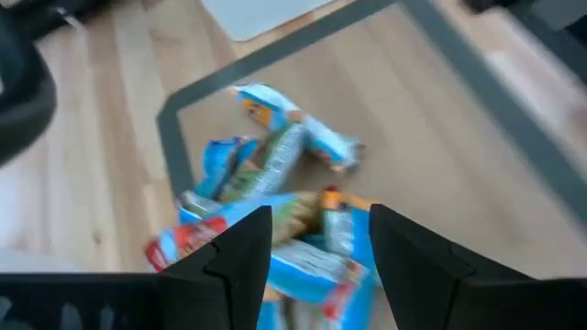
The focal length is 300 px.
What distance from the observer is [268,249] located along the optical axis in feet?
0.316

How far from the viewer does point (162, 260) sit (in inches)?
6.47

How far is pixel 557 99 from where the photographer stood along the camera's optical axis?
21.7 cm

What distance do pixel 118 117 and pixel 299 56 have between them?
20.9 cm

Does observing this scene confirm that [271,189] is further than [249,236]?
Yes

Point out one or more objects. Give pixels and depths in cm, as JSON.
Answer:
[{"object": "Granola Bars", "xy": [275, 183], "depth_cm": 21.1}]

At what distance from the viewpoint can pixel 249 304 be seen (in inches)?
2.96

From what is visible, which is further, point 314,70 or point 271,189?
point 314,70

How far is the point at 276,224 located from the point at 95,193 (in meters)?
0.218

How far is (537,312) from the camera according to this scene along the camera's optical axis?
4.1 cm

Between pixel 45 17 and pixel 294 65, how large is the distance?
37.9 cm

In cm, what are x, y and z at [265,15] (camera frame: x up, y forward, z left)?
(16.3, 31.3, 3.2)

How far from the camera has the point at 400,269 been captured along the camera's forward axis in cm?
8.1

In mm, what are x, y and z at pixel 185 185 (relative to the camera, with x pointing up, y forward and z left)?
(-16, 273, 101)

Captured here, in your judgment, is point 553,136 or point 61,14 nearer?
point 553,136

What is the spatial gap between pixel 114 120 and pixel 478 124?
35.4 cm

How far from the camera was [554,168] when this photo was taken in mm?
202

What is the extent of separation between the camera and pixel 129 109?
1.063 feet
